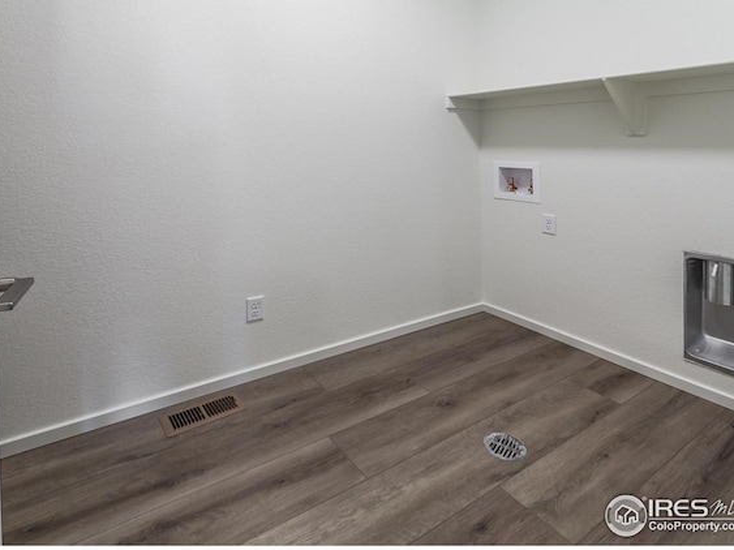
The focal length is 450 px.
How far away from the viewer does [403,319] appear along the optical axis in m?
2.74

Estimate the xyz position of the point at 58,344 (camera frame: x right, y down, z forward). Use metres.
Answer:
(-1.20, 0.27, 1.70)

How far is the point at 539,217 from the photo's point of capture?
2.65 metres

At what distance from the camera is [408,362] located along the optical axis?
239 centimetres

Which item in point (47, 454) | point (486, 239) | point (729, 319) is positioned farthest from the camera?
point (486, 239)

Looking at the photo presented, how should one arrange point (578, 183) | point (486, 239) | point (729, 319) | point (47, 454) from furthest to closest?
point (486, 239) → point (578, 183) → point (729, 319) → point (47, 454)

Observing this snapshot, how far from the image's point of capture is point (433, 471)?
5.15ft

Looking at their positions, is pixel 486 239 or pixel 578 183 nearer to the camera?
pixel 578 183

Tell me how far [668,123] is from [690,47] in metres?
0.29

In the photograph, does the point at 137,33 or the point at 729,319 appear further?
the point at 729,319

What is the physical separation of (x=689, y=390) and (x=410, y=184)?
1.67m

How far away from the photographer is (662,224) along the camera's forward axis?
2.09m

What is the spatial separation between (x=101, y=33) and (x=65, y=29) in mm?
113

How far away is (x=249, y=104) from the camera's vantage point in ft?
6.61

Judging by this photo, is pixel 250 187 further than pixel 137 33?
Yes

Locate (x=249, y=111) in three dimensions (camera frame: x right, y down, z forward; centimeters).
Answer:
(-53, -73, 202)

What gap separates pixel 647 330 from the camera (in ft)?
7.31

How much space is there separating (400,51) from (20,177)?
74.0 inches

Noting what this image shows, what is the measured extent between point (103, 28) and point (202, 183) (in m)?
0.65

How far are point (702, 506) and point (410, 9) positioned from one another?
251cm

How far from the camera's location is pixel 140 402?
6.25 feet

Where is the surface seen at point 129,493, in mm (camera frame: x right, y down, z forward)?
(-792, 729, 1461)

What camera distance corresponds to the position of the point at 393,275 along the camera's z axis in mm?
2644
